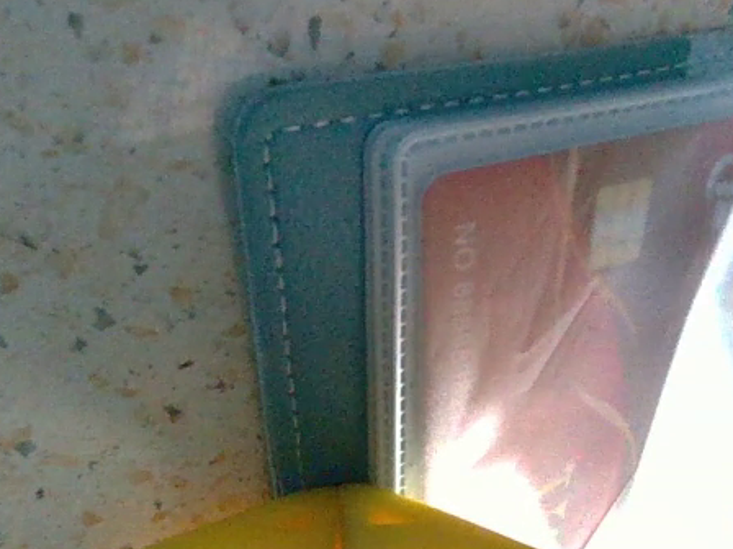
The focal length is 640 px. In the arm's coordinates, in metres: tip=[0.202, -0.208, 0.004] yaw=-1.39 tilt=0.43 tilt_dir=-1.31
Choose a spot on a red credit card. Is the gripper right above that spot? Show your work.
Red credit card: pixel (563, 258)
Going straight down, the gripper lands at: (337, 511)
Offset right in the picture ≈ 0.031 m
Offset up in the picture ≈ 0.037 m
Picture right, in the arm's axes = (cos(yaw), sin(yaw)) = (cos(-1.39), sin(-1.39)) = (0.180, -0.984)
Picture up, in the arm's axes = (-sin(yaw), cos(yaw)) = (0.984, 0.180)
Move = offset right × picture right + offset up × picture up = 0.031 × (0.180, -0.984) + 0.037 × (0.984, 0.180) = (0.042, -0.024) m
New position = tip + move = (0.202, -0.208) + (0.042, -0.024) = (0.244, -0.232) m
Length of the move = √(0.042² + (-0.024)²) = 0.048 m
Lined up (within 0.02 m)? 0.048 ≥ 0.02, so no
